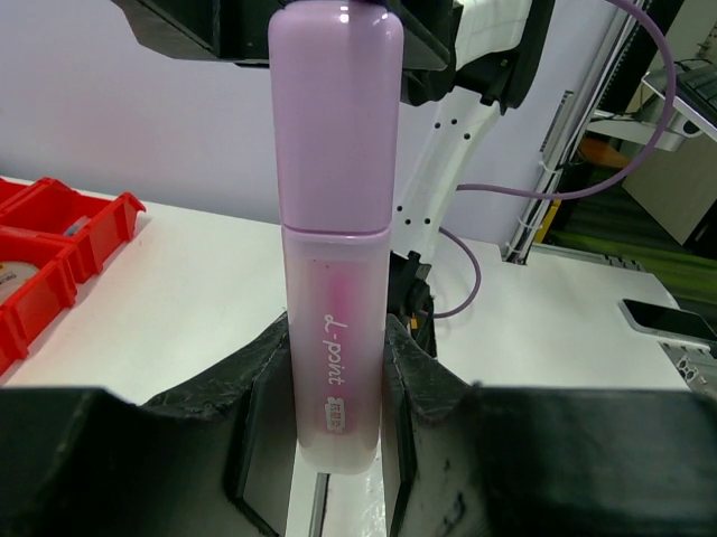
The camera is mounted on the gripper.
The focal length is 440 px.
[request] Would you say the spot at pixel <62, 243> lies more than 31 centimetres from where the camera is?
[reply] Yes
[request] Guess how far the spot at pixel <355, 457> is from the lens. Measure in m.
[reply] The camera is 0.129 metres from the spot at pixel <355, 457>.
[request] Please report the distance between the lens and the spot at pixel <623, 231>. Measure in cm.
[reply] I'd estimate 292.5 centimetres.
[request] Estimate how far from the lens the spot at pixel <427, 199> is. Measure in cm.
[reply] Approximately 48.9 centimetres.
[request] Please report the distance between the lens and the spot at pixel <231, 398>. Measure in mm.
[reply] It's roughly 73 millimetres from the lens.
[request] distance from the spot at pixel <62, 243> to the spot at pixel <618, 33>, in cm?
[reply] roughly 77.7 centimetres
